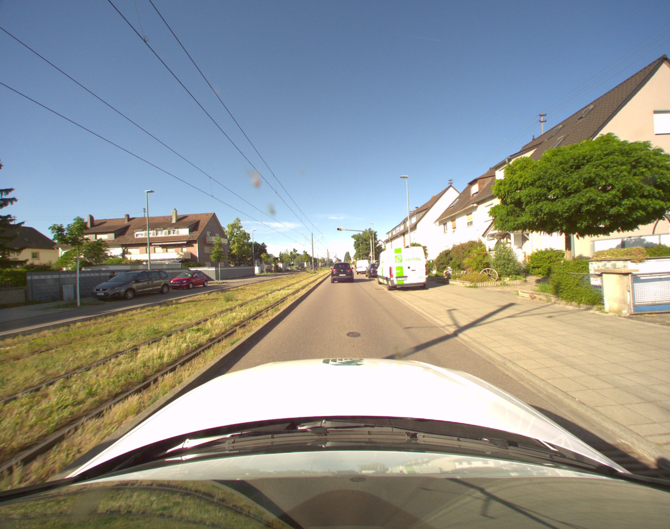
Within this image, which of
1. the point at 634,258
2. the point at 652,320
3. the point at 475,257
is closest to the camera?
the point at 652,320

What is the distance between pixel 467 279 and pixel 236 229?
203 ft

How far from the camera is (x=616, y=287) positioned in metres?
5.63

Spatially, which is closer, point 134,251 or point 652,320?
point 652,320

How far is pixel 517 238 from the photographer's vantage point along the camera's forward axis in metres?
17.2

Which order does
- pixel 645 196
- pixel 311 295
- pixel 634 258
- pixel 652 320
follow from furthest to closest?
pixel 311 295
pixel 645 196
pixel 634 258
pixel 652 320

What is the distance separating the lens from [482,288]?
1153 cm

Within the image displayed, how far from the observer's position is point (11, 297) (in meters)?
12.8

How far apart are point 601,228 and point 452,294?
4967mm

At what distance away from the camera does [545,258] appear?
1336cm

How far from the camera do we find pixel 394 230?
56916 millimetres

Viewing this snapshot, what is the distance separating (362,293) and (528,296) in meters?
6.81

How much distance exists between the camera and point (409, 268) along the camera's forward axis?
42.1 feet

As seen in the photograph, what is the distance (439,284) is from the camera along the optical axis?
1432 centimetres

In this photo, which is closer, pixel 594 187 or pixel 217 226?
pixel 594 187

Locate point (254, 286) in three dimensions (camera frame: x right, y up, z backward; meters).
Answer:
(-6.69, -1.83, -19.67)

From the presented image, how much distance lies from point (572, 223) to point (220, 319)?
35.2 ft

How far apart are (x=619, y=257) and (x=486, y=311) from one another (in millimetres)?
3025

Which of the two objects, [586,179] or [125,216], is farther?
[125,216]

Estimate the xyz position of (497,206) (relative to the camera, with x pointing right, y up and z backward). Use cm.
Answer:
(573, 202, -911)

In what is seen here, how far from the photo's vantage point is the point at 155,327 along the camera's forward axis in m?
6.48

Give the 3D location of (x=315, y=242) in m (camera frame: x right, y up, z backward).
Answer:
(-4.31, 3.69, -44.93)

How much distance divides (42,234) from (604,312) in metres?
81.4
